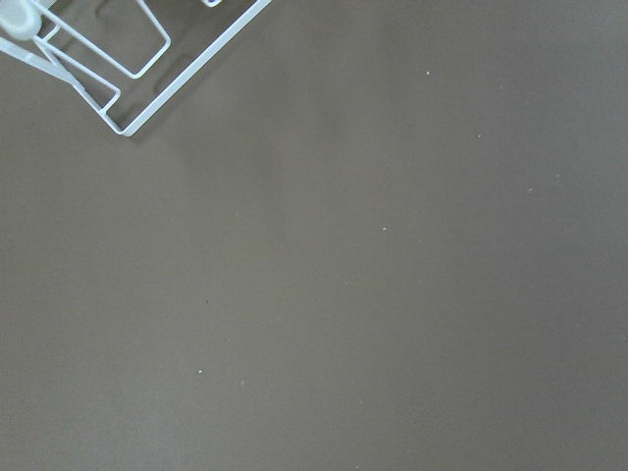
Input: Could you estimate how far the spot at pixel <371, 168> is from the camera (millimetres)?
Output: 377 millimetres
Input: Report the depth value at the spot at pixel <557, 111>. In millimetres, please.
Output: 366 millimetres
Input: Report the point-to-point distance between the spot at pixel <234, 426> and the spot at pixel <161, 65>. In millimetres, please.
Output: 313 millimetres
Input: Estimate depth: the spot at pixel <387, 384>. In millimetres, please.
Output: 385 millimetres
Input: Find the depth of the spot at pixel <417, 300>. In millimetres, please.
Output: 380 millimetres
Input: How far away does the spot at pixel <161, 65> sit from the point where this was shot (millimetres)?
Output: 382 millimetres
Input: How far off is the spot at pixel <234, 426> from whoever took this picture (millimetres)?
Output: 395 millimetres
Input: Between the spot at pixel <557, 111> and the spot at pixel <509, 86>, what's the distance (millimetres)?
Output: 43 millimetres
